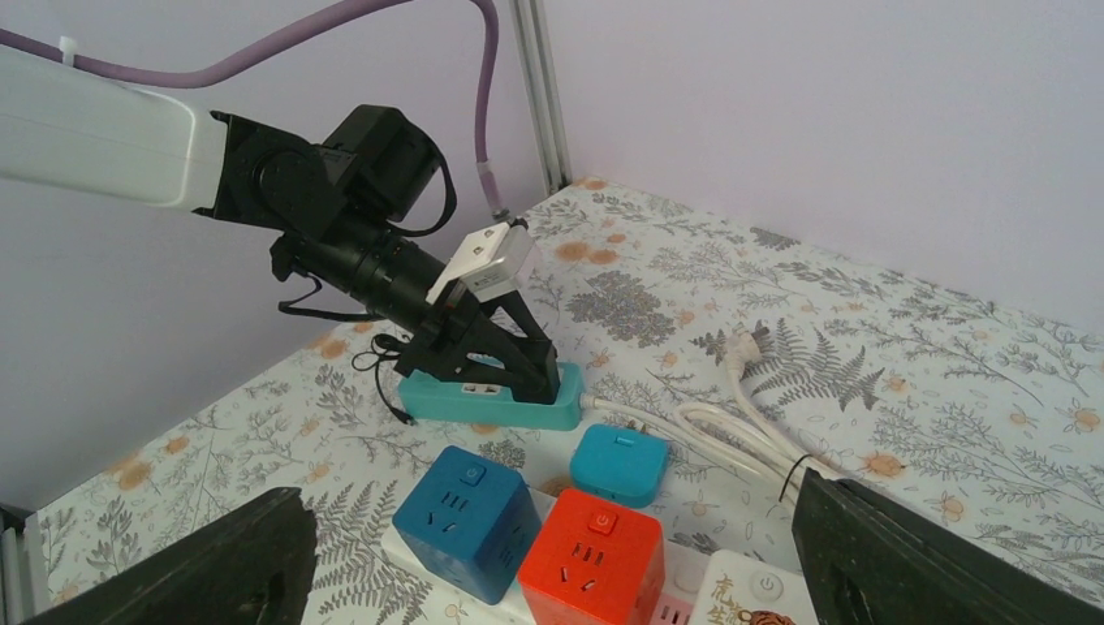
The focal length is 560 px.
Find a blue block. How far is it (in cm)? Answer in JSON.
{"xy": [465, 521], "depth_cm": 31.0}
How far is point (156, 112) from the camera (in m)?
0.270
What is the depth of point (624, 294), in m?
0.582
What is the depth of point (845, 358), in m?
0.467
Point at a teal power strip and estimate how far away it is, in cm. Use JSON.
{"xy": [461, 402], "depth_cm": 46.7}
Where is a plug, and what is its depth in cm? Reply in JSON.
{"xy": [591, 578], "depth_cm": 27.4}
